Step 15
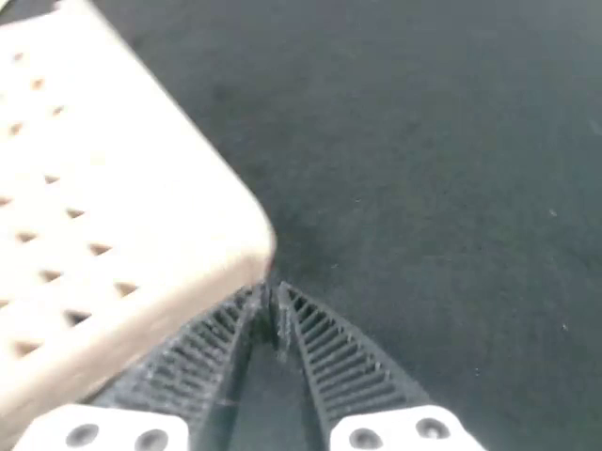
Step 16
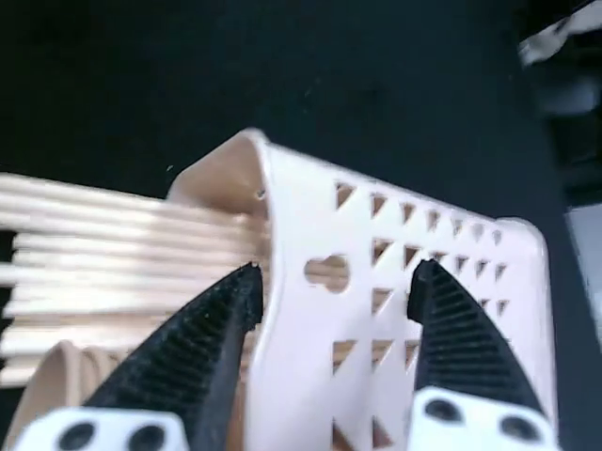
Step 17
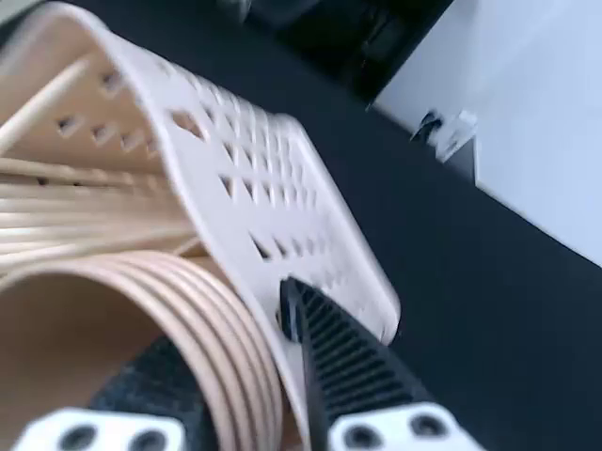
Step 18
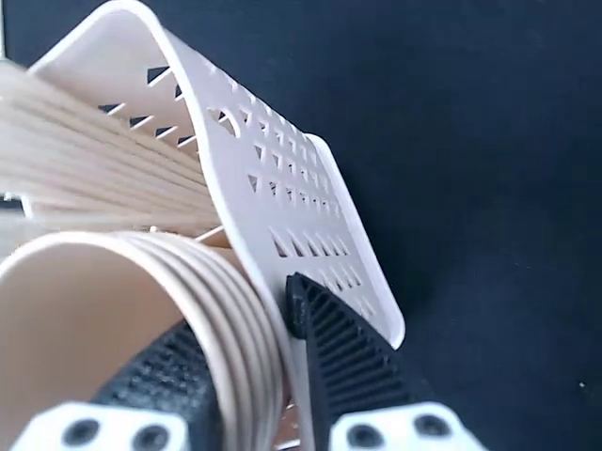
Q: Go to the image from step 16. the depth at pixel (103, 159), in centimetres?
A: 16.4cm
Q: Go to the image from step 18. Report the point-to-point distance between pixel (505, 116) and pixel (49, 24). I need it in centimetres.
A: 33.8cm
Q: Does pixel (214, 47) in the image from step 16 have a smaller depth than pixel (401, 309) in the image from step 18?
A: Yes
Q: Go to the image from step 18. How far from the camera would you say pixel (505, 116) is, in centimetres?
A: 28.5cm
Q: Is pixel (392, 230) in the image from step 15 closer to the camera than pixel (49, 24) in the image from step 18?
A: Yes
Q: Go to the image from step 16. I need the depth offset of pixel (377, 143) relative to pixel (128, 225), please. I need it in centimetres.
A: 9.4cm
